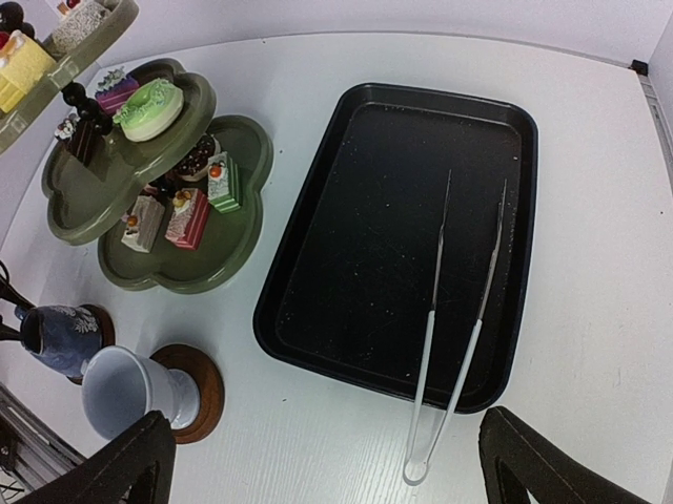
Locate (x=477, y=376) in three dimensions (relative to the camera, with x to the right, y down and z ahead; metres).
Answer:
(0.135, 0.112, 0.296)

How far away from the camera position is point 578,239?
31.8 centimetres

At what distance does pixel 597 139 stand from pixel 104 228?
551mm

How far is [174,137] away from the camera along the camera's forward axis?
296 mm

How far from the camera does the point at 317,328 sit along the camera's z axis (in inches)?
13.63

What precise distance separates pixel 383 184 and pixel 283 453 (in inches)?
11.74

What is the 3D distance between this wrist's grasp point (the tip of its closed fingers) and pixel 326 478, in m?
0.252

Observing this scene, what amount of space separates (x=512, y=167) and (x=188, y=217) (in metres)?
0.370

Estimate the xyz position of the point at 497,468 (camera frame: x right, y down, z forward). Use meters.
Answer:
(0.046, 0.059, 0.079)

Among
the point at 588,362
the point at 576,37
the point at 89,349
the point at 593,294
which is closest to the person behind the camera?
the point at 588,362

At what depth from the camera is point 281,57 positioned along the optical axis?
1.699ft

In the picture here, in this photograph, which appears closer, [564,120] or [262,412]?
[262,412]

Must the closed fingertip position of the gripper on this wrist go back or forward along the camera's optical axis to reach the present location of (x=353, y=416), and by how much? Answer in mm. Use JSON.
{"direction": "forward", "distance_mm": 215}

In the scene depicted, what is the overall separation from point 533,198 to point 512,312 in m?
0.119

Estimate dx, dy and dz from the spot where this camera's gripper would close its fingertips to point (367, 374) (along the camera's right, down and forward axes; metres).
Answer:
(0.036, 0.060, 0.225)

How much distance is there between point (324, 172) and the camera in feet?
1.317

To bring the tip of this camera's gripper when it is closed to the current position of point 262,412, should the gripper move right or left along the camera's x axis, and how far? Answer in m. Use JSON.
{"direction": "left", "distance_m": 0.065}

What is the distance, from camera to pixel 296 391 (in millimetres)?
328

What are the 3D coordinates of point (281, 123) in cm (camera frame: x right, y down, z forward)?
(-6.4, -17.3, 46.0)

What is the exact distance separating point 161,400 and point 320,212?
0.249 meters

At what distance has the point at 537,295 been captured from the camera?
12.22 inches

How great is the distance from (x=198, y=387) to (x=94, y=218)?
196 mm

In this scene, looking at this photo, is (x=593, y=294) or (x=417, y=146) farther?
(x=417, y=146)

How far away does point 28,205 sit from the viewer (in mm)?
557

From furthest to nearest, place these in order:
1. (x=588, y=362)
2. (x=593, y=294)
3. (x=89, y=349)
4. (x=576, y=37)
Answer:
(x=576, y=37) > (x=89, y=349) > (x=593, y=294) > (x=588, y=362)

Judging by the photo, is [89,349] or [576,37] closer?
[89,349]

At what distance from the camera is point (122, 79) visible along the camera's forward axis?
12.88 inches
